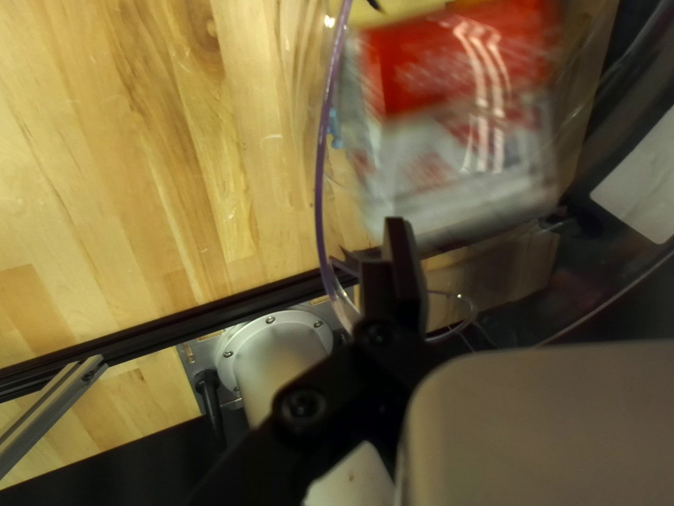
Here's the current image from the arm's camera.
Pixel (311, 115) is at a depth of 40.1 cm.
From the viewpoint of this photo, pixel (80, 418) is 49.3 cm away.
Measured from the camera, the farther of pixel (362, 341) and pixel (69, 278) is pixel (69, 278).
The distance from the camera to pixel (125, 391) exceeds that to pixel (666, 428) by 43.0 cm.
